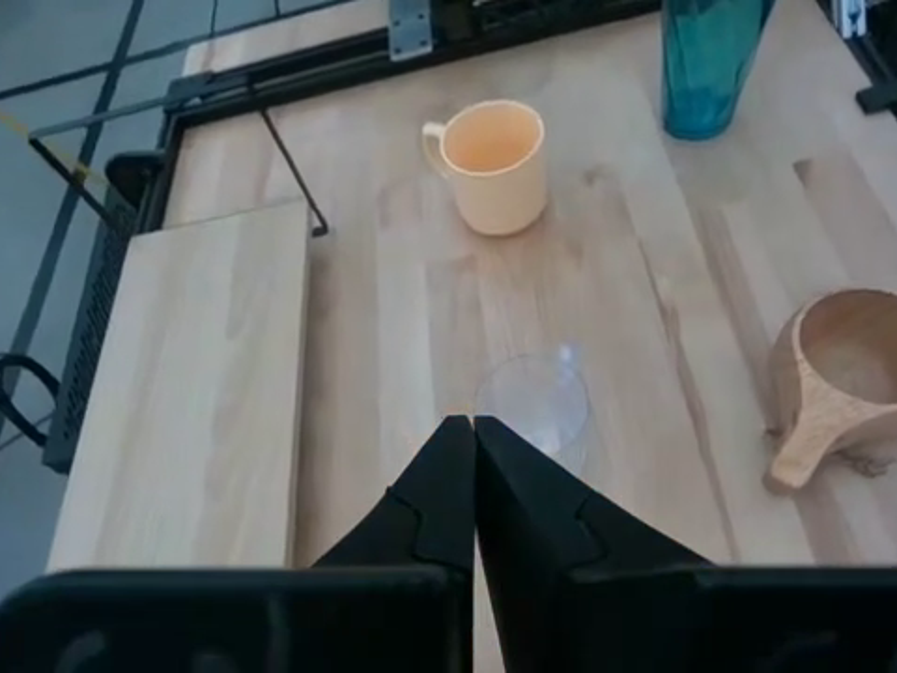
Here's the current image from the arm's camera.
Operator: how far is the handle @ (810, 440) in front of gripper along the direction its pointing
I need it in centimeters.
Robot: 21.1
Operator: left or right of the gripper, the handle @ (810, 440)?
Robot: right
